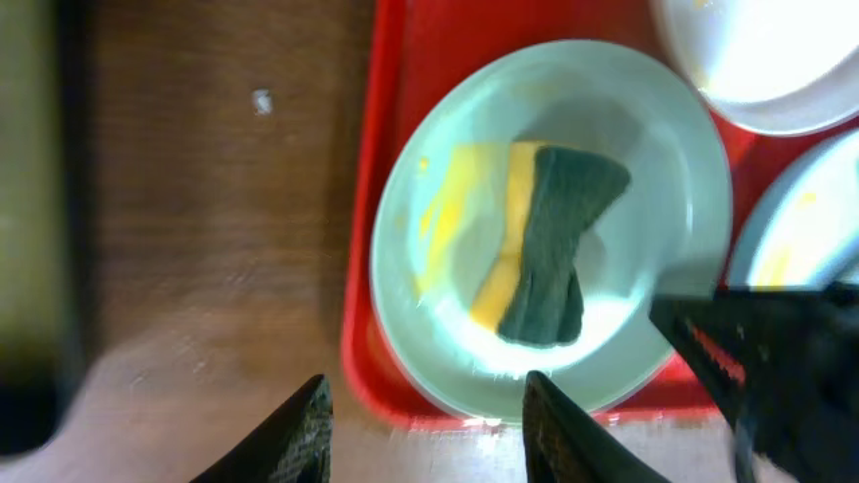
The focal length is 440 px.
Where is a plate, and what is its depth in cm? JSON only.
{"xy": [583, 94], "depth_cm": 20.8}
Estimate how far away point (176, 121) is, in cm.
17.4
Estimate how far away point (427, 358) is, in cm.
21.5
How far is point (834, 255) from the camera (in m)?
0.28
